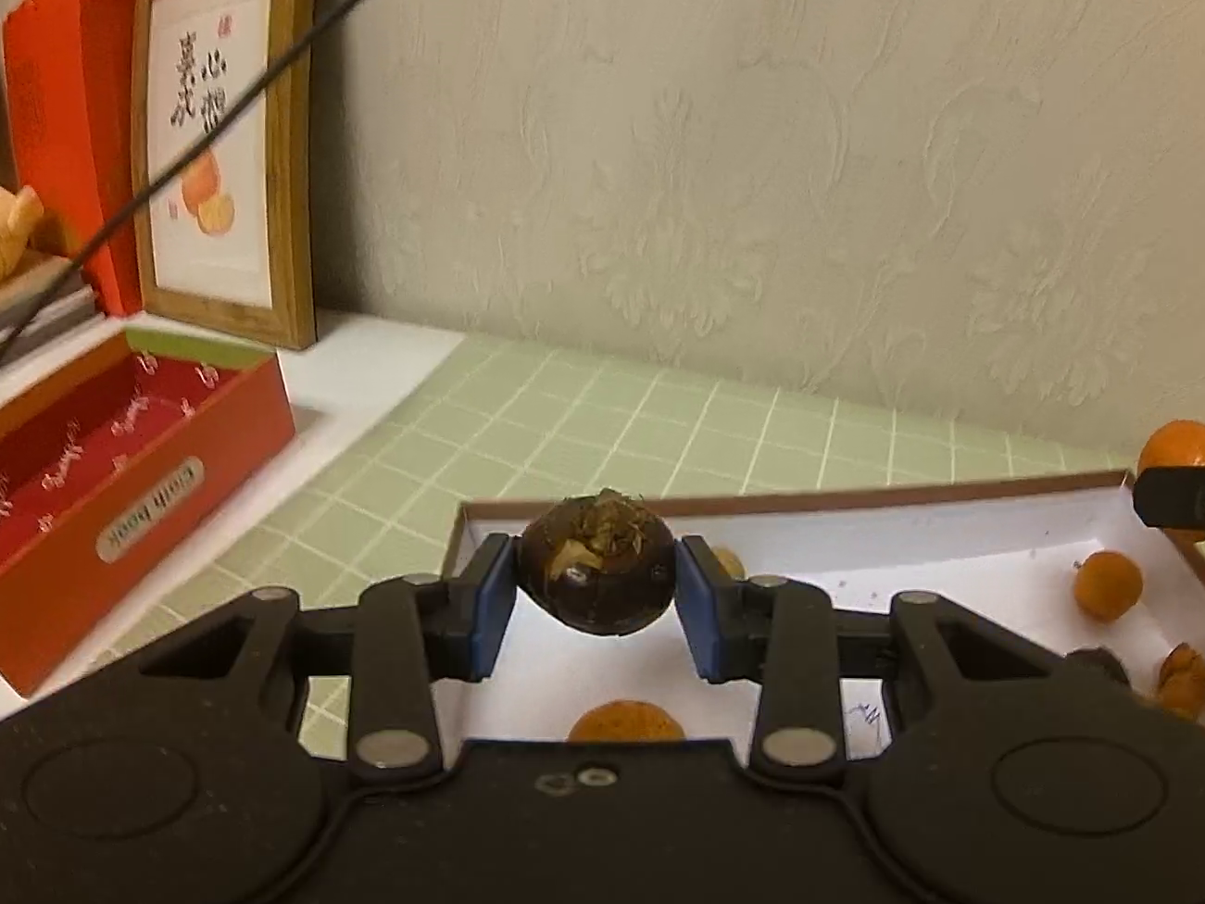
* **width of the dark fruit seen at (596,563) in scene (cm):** 3
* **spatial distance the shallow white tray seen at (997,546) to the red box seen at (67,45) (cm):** 84
